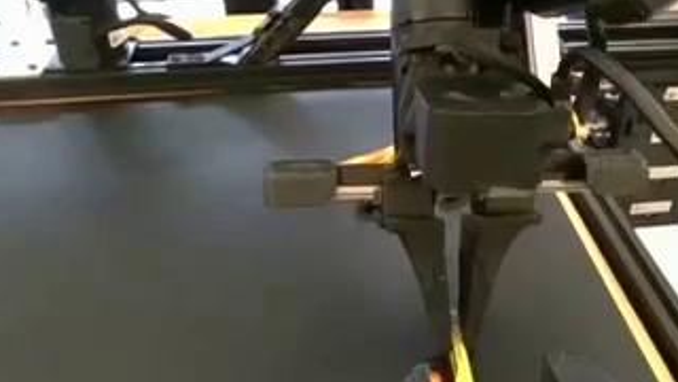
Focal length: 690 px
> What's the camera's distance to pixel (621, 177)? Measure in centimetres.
Depth: 30.6 cm.
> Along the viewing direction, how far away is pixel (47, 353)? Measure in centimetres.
It's roughly 36.0 cm from the lens.
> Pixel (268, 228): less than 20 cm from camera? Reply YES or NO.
NO.
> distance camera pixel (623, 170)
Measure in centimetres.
It's roughly 30.5 cm from the lens.
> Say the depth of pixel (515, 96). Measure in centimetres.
I'd say 26.6 cm.
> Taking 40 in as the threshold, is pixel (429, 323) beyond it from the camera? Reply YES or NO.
NO.
